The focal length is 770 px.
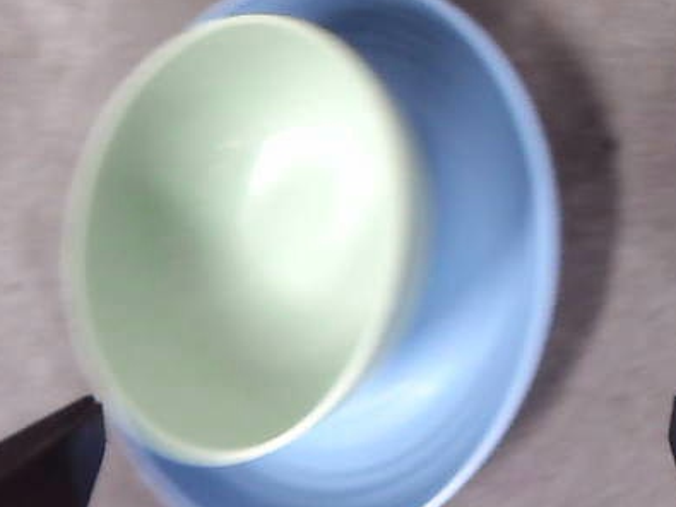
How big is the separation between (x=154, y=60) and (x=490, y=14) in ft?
0.382

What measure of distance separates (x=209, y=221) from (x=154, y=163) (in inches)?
1.22

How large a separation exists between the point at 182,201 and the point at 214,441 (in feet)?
0.326

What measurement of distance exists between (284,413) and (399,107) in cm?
11.4

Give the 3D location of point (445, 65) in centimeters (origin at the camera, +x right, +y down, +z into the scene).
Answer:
(3.6, -6.4, 25.8)

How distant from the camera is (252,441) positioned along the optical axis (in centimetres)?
23.5

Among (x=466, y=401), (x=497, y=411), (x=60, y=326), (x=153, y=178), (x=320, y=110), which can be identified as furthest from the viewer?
(x=60, y=326)

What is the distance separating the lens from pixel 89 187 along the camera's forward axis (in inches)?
11.18

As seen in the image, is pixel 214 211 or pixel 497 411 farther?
pixel 214 211

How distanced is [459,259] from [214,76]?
0.106m

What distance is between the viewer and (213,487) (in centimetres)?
29.2

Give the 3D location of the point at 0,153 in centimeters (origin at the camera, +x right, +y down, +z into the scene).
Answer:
(-17.5, -5.2, 41.4)

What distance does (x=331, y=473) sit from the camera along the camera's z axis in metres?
0.279

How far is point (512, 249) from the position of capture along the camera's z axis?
0.246 meters

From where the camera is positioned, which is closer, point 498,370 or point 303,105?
point 498,370

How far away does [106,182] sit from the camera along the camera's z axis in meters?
0.286

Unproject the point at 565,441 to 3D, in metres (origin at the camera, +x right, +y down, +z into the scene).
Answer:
(0.070, 0.058, 0.237)

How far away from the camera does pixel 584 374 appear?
0.235 m

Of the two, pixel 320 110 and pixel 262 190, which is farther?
pixel 262 190

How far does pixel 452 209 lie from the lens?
10.28 inches

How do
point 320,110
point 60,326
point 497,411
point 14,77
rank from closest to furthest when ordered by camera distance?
point 497,411 < point 320,110 < point 60,326 < point 14,77

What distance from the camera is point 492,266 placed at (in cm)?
25.1

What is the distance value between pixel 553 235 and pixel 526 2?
0.281 feet
